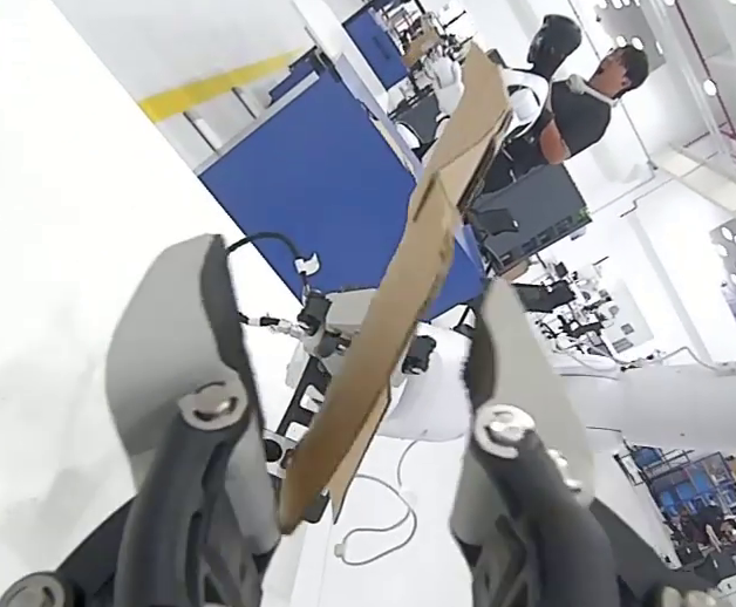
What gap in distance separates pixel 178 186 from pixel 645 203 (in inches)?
288.73

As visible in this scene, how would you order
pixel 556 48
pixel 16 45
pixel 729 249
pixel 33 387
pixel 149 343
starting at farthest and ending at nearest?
1. pixel 729 249
2. pixel 556 48
3. pixel 16 45
4. pixel 33 387
5. pixel 149 343

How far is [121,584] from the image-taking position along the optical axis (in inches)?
2.66

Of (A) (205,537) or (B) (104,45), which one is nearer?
(A) (205,537)

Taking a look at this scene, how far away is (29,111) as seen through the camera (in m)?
0.474

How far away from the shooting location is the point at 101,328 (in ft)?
1.396

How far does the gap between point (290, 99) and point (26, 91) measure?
73.7cm

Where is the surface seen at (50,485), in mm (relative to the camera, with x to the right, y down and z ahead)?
(-190, 109, 329)

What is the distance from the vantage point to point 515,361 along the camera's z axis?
106 mm

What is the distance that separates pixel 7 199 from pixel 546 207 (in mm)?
4744

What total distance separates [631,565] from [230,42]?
3654 mm

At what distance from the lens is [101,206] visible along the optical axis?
49.5 centimetres

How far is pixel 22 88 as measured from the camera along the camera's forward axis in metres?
0.483

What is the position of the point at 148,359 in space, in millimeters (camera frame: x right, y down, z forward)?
(-38, 10, 96)

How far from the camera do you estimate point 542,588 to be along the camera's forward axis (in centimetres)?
6.9

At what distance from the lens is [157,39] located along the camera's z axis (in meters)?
2.477

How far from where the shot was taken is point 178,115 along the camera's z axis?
2.295m

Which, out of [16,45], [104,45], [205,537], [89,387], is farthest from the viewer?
[104,45]

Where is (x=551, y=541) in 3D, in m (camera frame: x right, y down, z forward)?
(0.024, 0.031, 0.074)

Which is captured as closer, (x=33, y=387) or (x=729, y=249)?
(x=33, y=387)

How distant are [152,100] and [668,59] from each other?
7042 mm

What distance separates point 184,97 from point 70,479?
93.72 inches

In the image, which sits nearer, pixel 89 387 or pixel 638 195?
pixel 89 387
